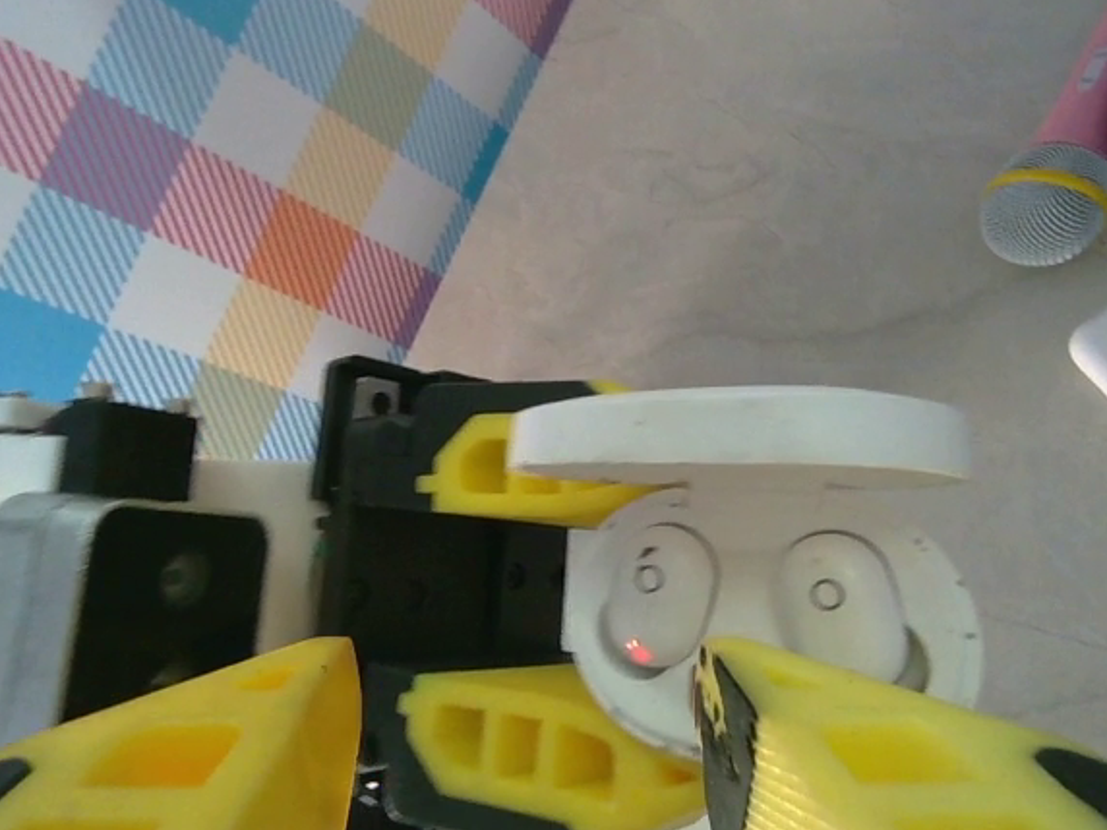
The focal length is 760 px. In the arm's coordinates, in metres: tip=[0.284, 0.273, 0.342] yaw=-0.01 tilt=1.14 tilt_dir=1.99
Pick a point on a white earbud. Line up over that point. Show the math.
White earbud: pixel (662, 591)
Going straight down, the gripper lands at: (668, 700)
Error right in the image: about 0.003 m
Error up in the image: about 0.015 m
Image right, in the arm's axes = (cos(yaw), sin(yaw)) = (cos(-0.01), sin(-0.01)) = (1.000, -0.010)
Image up, in the arm's axes = (-sin(yaw), cos(yaw)) = (0.010, 1.000)
Move = error right * image right + error up * image up = 0.003 * (1.000, -0.010) + 0.015 * (0.010, 1.000) = (0.003, 0.015) m
Target = tip + move = (0.284, 0.273) + (0.003, 0.015) = (0.287, 0.288) m
Distance to move = sqrt(0.003^2 + 0.015^2) = 0.015 m
Lined up to begin with (within 0.02 m)? 0.015 < 0.02, so yes
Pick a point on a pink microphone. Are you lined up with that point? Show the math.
Pink microphone: pixel (1049, 204)
Going straight down, the gripper lands at: (668, 700)
Error right in the image: about 0.070 m
Error up in the image: about 0.222 m
Image right, in the arm's axes = (cos(yaw), sin(yaw)) = (cos(-0.01), sin(-0.01)) = (1.000, -0.010)
Image up, in the arm's axes = (-sin(yaw), cos(yaw)) = (0.010, 1.000)
Move = error right * image right + error up * image up = 0.070 * (1.000, -0.010) + 0.222 * (0.010, 1.000) = (0.072, 0.221) m
Target = tip + move = (0.284, 0.273) + (0.072, 0.221) = (0.356, 0.494) m
Distance to move = sqrt(0.072^2 + 0.221^2) = 0.232 m
Lined up (within 0.02 m)? 0.232 >= 0.02, so no
